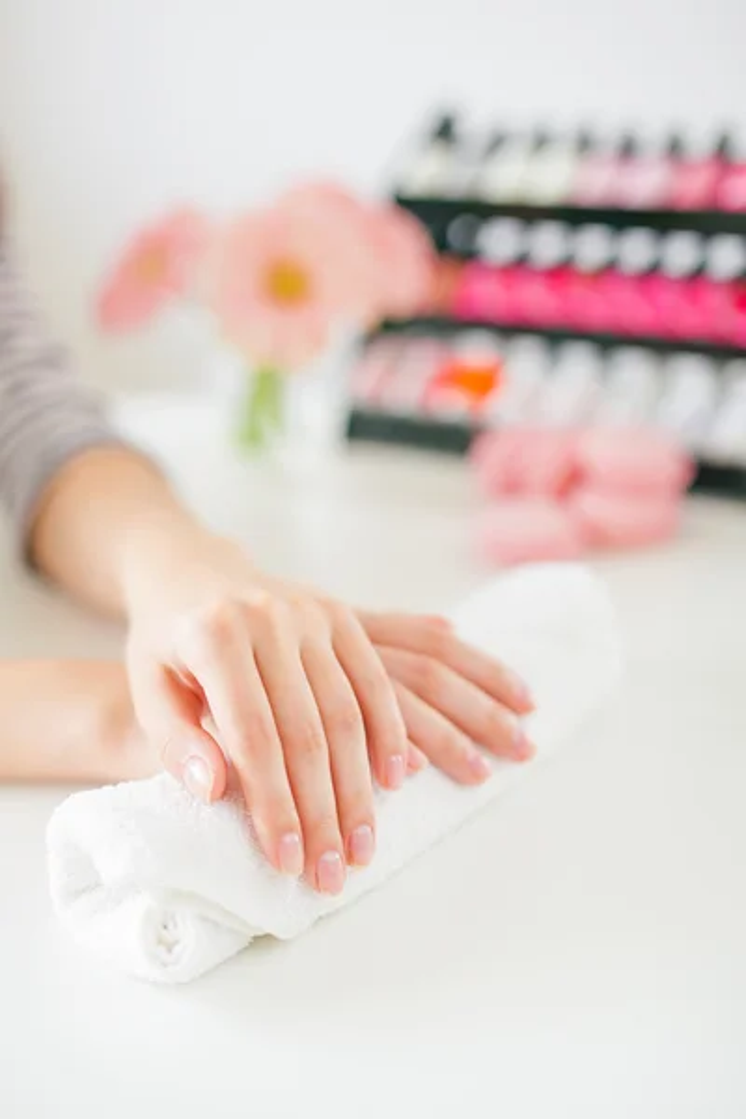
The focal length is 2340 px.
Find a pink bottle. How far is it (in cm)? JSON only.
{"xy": [677, 288], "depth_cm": 143.9}
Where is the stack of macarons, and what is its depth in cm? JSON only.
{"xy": [577, 491], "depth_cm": 134.4}
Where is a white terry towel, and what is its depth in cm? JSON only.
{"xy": [211, 856], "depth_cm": 87.2}
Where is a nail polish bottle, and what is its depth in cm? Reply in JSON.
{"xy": [633, 282], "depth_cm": 145.4}
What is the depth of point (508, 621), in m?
1.066
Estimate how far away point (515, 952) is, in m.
0.890
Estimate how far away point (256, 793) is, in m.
0.891
